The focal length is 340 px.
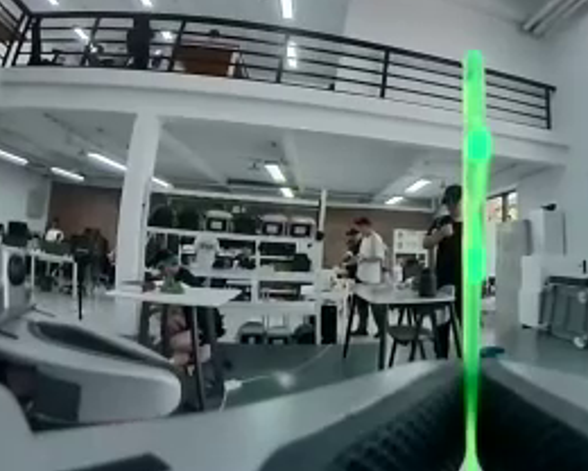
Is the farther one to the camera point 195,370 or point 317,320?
point 317,320

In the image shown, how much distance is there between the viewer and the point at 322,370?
3.247 metres

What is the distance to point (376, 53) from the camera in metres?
4.373

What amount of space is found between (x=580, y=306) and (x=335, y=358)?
2.823 m

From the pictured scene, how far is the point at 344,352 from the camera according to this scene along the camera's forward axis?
3.531 metres

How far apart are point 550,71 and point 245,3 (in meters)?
6.375

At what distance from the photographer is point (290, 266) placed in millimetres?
8924

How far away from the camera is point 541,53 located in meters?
4.107

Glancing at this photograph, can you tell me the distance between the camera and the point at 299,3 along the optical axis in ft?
20.289

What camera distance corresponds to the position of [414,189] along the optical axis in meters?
6.528

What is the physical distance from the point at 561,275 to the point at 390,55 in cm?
395.7

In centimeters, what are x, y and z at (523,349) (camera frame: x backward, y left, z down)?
(-317.0, -240.3, 140.4)

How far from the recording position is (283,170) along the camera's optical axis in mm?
6589

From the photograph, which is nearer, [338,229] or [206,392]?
[206,392]

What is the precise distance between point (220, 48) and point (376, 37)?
2.161m

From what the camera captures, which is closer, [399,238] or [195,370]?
[195,370]

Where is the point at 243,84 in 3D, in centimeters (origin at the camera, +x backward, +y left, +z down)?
(-407.5, 68.8, -171.4)
